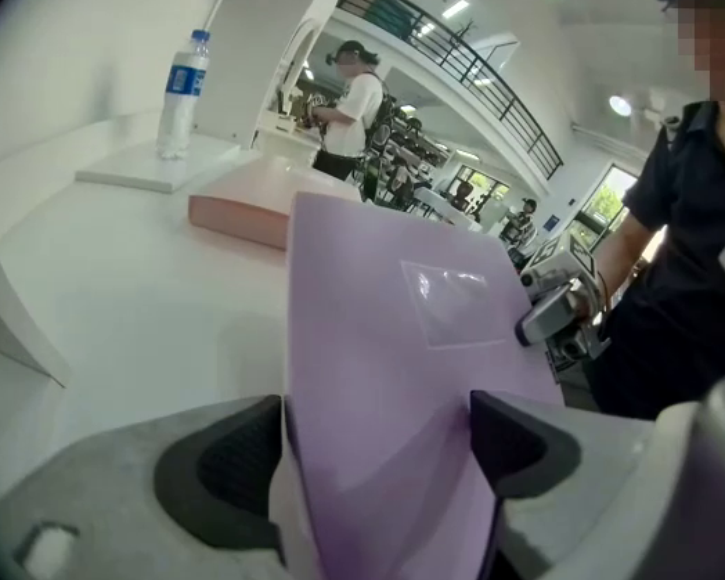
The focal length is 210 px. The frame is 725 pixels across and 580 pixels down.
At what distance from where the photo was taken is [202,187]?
20.8cm

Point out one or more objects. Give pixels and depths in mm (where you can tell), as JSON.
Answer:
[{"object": "water bottle", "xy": [184, 90]}, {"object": "purple folder", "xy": [393, 319]}, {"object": "pink folder", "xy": [240, 216], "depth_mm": 218}, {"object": "clear pocket", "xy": [455, 301]}]

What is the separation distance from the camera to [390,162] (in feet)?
12.21

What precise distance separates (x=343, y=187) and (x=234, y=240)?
28.6 cm

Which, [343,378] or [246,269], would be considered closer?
[343,378]

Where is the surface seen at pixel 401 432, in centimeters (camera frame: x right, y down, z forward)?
(1.9, 7.4, 9.4)

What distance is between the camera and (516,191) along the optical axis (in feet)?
13.97

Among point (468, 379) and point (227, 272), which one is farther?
point (227, 272)

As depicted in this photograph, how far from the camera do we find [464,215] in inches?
110.11

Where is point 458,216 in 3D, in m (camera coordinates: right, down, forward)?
(1.431, -1.118, 2.857)

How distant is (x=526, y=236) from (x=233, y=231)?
5.41 m

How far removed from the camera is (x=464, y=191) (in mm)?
2981

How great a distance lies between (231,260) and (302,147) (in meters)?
1.30

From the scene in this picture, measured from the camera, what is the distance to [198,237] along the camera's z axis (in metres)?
0.20

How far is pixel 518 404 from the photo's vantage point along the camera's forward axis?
0.07 metres

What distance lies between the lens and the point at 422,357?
11.2 cm

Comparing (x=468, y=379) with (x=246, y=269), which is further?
(x=246, y=269)

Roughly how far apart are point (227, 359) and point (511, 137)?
18.472 feet
